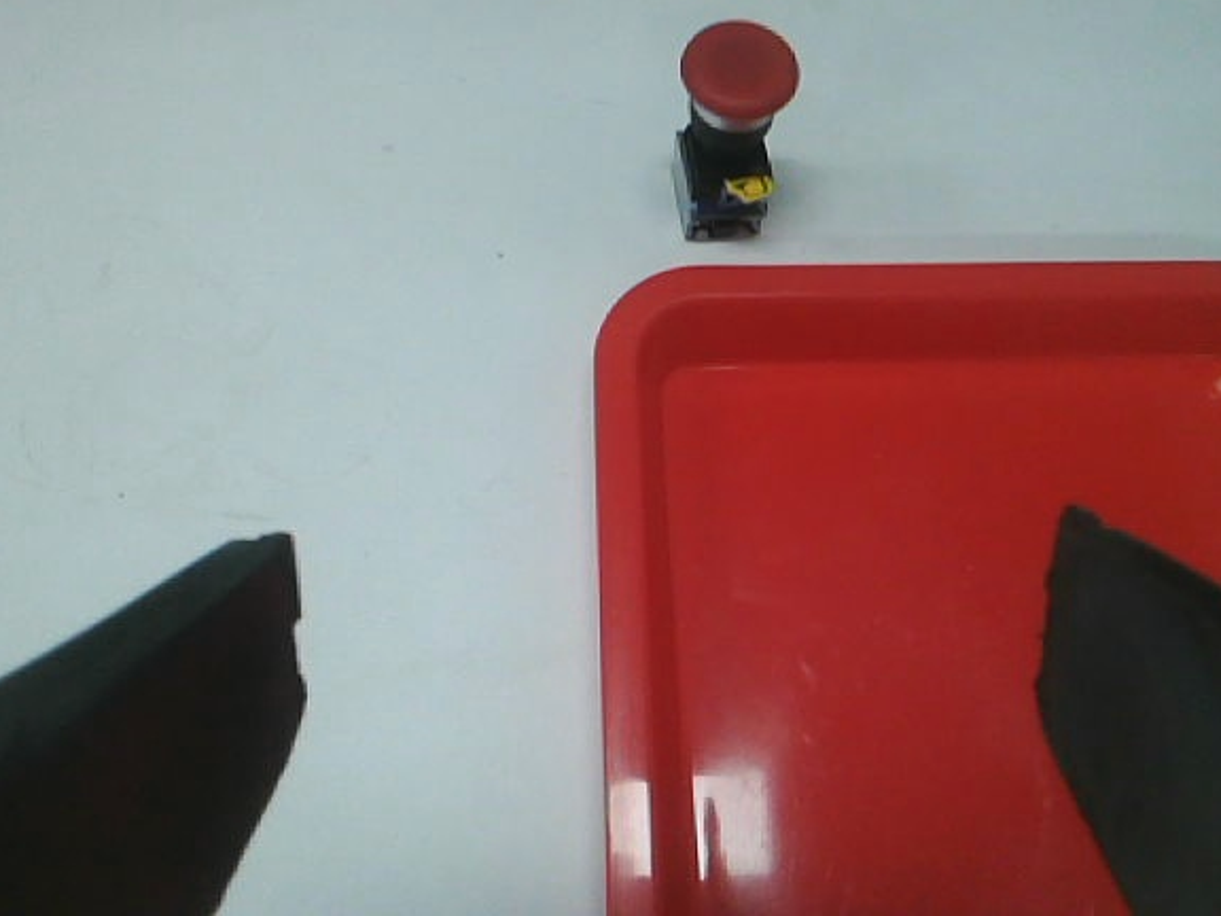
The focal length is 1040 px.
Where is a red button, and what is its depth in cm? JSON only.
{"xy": [738, 68], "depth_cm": 33.8}
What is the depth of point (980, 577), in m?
0.345
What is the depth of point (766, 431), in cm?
36.2
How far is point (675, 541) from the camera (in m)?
0.342
